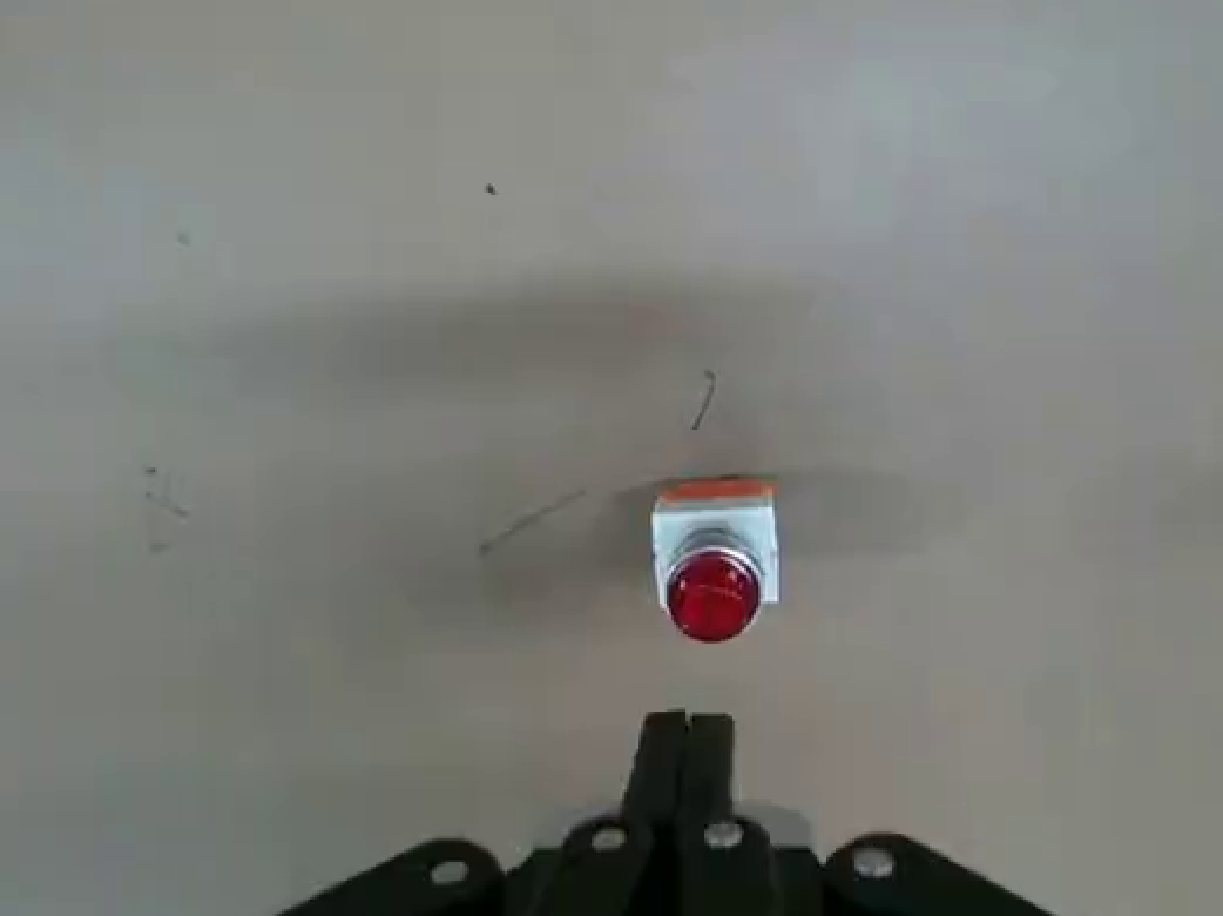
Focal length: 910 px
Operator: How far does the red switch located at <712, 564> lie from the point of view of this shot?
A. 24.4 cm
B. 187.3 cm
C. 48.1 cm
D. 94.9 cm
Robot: A. 24.4 cm
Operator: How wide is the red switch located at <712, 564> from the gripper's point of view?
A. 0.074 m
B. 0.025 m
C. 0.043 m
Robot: B. 0.025 m
